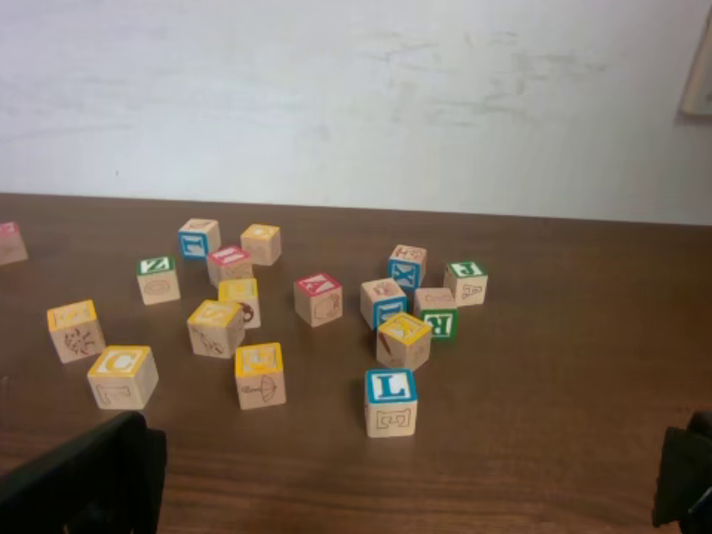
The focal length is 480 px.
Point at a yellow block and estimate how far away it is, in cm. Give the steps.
Location: (258, 361)
Opposite edges: (235, 362), (281, 357)
Size in the image = sqrt((281 - 235)^2 + (362 - 357)^2) = 46 px
Real size: about 3.0 cm
Depth = focal length * real size / size in the image = 480 * 3.0 / 46 = 31.3 cm
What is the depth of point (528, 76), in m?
0.553
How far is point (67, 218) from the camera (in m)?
0.580
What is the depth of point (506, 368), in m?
0.374
